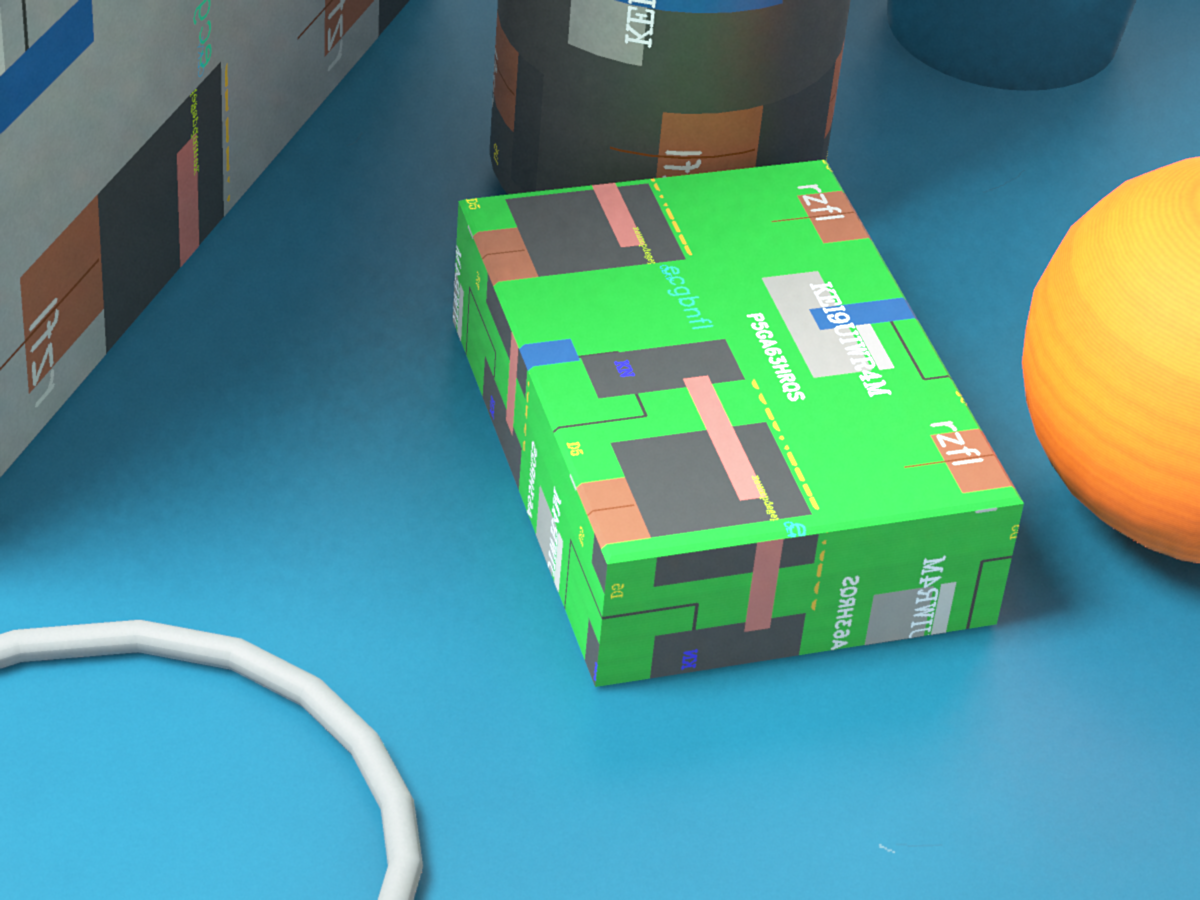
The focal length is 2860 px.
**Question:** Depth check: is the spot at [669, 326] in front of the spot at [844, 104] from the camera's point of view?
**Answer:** yes

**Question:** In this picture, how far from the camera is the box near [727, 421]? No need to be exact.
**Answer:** roughly 442 mm

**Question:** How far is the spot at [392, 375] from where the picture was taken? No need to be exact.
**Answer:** roughly 488 mm

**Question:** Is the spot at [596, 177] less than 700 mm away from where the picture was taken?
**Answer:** yes

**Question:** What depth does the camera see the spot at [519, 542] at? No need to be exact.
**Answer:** roughly 458 mm

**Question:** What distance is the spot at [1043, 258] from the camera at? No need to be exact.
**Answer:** roughly 526 mm

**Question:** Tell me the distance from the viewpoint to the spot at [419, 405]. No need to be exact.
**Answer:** roughly 482 mm

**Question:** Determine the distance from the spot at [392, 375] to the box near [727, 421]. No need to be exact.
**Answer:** roughly 72 mm

